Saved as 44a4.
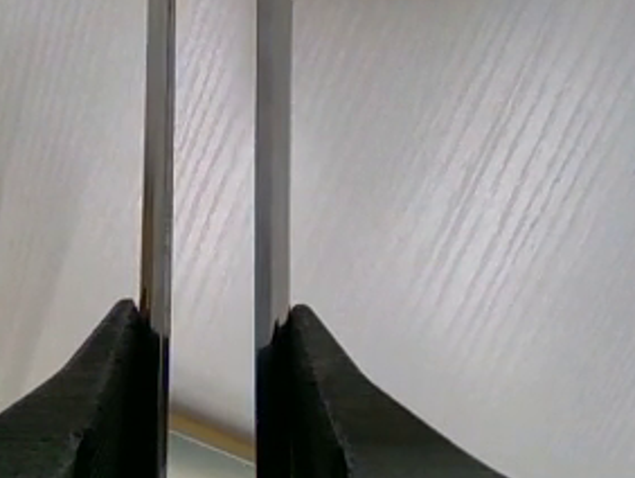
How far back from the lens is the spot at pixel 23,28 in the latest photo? I'd estimate 249 mm.
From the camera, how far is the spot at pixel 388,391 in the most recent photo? The camera is 293 mm from the spot at pixel 388,391 in the most recent photo.
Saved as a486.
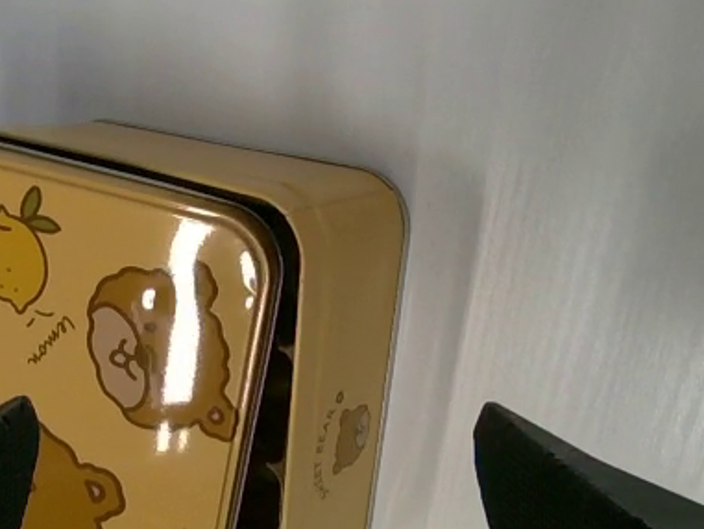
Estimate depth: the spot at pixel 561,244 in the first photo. I'd say 272 mm.
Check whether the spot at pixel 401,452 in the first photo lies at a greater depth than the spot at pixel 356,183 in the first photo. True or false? False.
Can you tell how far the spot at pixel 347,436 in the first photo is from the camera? 89 mm.
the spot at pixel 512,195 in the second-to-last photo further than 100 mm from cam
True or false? True.
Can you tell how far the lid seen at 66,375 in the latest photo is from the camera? The lid seen at 66,375 in the latest photo sits about 232 mm away.
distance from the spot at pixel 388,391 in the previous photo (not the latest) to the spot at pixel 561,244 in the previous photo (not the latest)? Roughly 72 mm.
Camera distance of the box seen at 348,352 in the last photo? I'd estimate 236 mm.
